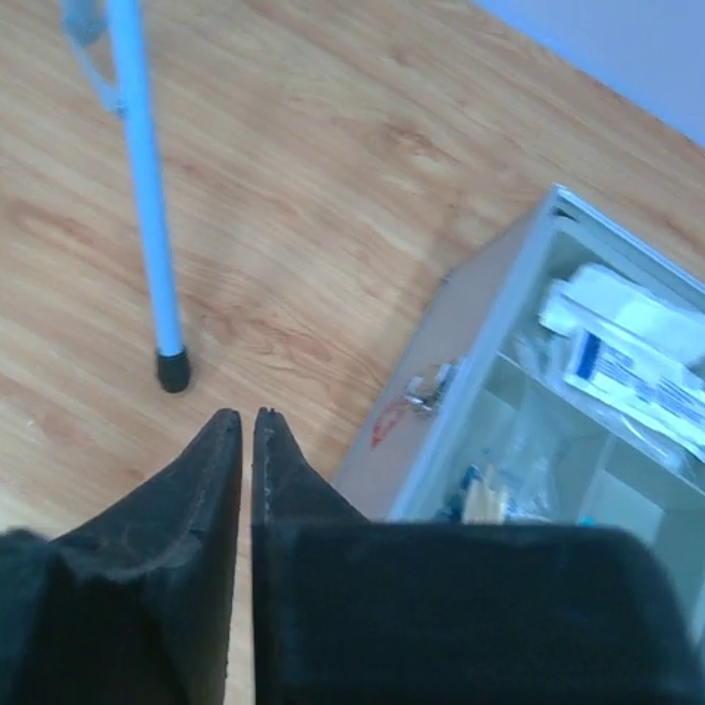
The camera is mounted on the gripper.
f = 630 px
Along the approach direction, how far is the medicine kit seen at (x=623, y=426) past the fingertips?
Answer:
3.3 inches.
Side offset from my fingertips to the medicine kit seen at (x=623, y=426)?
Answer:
7.0 inches to the right.
